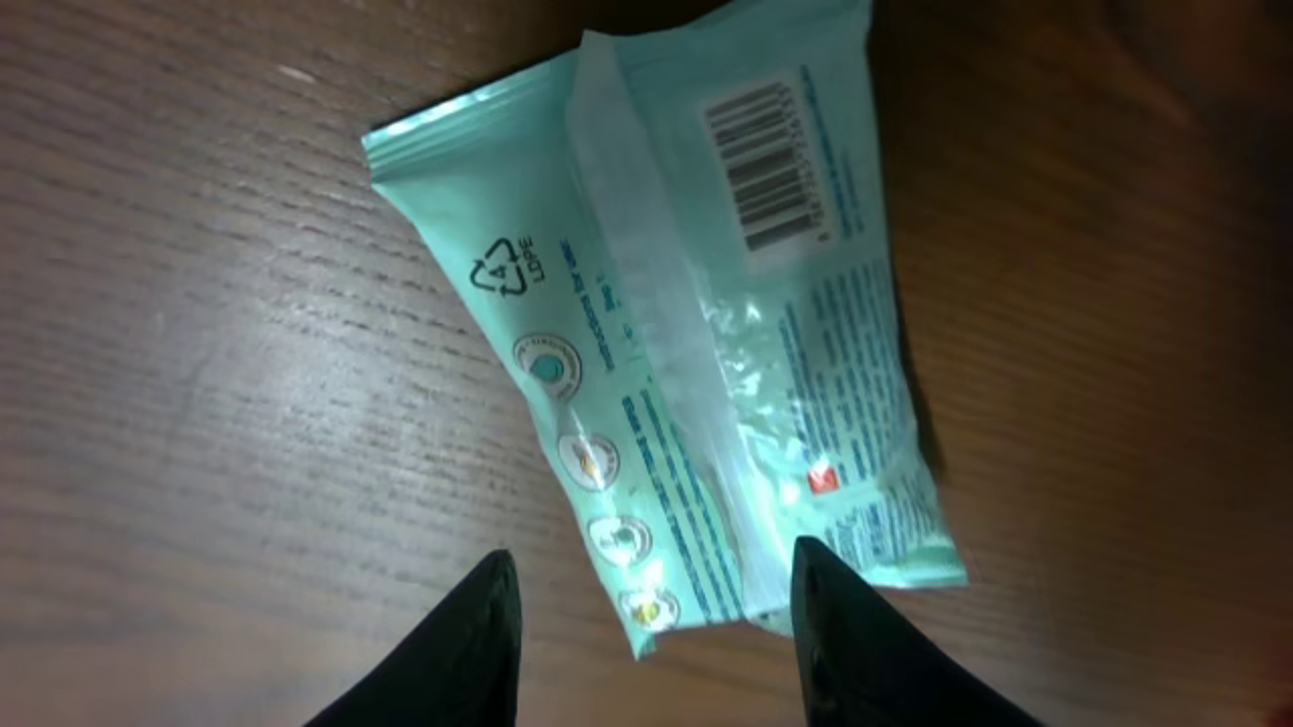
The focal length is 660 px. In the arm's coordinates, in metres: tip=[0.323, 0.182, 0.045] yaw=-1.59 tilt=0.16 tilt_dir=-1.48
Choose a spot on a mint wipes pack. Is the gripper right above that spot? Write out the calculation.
Mint wipes pack: pixel (635, 190)
Where the gripper would land: (616, 491)
Gap right in the image: about 0.004 m
Gap up in the image: about 0.053 m
Image right, in the arm's axes = (cos(yaw), sin(yaw)) = (cos(-1.59), sin(-1.59)) = (-0.019, -1.000)
Image up, in the arm's axes = (-sin(yaw), cos(yaw)) = (1.000, -0.019)
Move = gap right * image right + gap up * image up = 0.004 * (-0.019, -1.000) + 0.053 * (1.000, -0.019) = (0.053, -0.005) m
New position = tip + move = (0.323, 0.182) + (0.053, -0.005) = (0.376, 0.177) m
Length of the move = sqrt(0.053^2 + (-0.005)^2) = 0.053 m
Lined up (within 0.02 m)? 0.053 >= 0.02, so no
